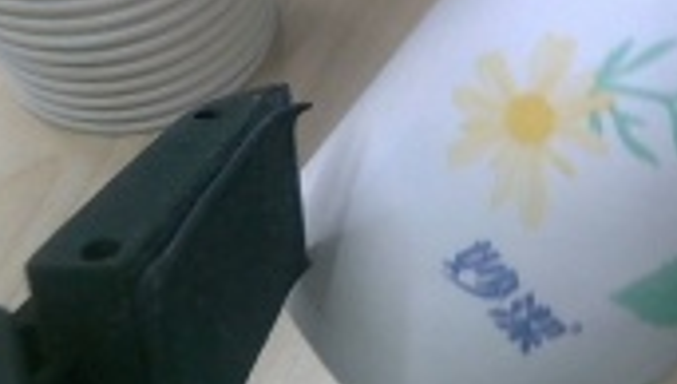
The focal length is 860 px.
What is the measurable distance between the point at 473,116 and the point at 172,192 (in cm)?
3.3

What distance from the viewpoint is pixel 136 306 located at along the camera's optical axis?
0.229ft

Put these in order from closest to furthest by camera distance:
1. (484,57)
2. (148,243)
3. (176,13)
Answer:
(148,243), (484,57), (176,13)

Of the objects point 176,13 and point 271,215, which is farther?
point 176,13

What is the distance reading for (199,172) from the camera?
0.081 meters

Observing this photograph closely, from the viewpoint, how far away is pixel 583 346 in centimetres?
11.0

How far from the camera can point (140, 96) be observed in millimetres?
221

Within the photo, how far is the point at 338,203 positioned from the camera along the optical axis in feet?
0.356

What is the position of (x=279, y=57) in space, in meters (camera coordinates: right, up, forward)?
(-0.016, 0.037, 0.243)

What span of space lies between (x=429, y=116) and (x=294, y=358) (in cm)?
10.9

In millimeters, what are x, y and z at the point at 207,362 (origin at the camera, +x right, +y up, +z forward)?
(-11, -14, 81)

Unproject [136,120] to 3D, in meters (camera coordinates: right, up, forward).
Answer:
(-0.048, 0.018, 0.228)

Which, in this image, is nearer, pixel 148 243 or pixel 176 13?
pixel 148 243

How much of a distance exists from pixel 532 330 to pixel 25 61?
15.6 centimetres

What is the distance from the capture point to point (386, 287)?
103 mm

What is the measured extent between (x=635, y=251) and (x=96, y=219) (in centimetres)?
5.3

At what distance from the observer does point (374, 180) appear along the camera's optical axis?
103 mm

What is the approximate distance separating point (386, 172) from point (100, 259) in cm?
3.8

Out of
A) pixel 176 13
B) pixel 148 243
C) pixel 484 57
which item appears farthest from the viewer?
pixel 176 13

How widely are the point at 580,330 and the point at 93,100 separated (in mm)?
151

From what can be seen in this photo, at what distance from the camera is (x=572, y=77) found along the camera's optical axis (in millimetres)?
86

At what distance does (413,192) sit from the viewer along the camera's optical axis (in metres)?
0.099

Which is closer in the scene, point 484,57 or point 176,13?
point 484,57
